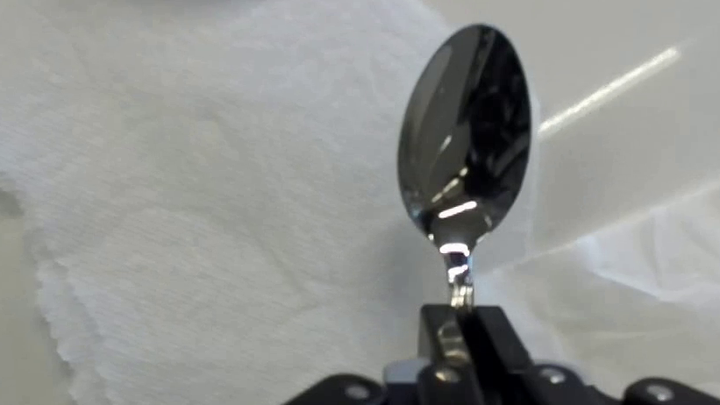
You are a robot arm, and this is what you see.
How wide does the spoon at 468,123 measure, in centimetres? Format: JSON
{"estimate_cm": 3.3}
